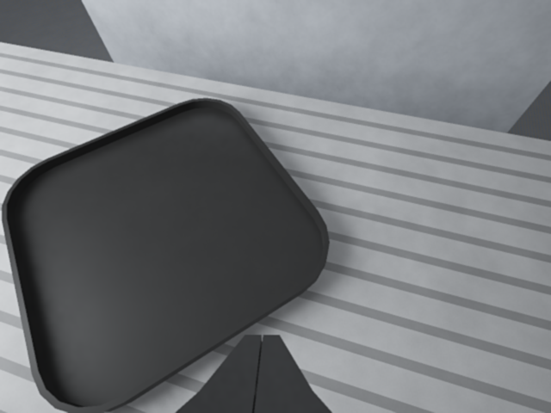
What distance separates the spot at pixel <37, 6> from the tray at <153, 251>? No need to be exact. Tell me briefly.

roughly 259 centimetres

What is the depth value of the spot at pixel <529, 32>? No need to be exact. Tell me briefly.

Roughly 55 centimetres.

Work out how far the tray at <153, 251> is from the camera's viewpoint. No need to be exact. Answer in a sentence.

It's 33 centimetres away.

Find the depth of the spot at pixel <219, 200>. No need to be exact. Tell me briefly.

Approximately 35 centimetres.

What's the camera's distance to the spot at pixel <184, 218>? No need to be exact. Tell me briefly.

About 34 centimetres from the camera.

